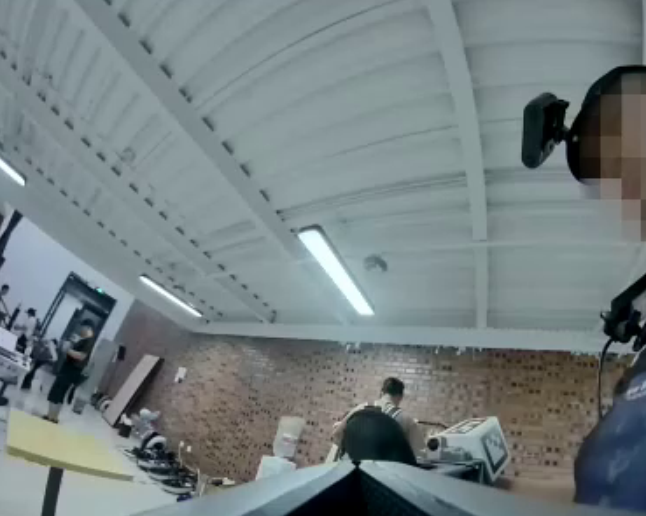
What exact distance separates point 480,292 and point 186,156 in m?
2.85

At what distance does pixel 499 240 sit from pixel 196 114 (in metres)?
2.42

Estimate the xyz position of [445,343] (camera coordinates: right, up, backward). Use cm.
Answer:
(133.4, -89.0, -257.2)

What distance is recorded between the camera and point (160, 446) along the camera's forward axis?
3374 millimetres

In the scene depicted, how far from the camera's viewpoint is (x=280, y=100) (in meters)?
1.71

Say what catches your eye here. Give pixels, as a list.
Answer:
- table [67,448]

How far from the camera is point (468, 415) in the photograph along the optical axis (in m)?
1.95

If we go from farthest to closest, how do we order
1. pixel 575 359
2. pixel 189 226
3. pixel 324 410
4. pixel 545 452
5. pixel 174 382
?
pixel 174 382, pixel 189 226, pixel 324 410, pixel 575 359, pixel 545 452

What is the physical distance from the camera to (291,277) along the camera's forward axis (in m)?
3.31

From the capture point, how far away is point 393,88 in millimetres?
1440

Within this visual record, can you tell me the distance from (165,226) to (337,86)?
2533 mm

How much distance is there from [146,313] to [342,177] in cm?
789.9

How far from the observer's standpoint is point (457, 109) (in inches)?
49.22

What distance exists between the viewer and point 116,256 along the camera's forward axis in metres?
4.03

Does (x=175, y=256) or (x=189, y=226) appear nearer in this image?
(x=189, y=226)

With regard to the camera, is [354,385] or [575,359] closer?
[575,359]

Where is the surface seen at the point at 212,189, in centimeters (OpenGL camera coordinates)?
(-103.2, 66.9, -250.5)

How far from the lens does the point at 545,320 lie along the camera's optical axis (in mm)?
2189
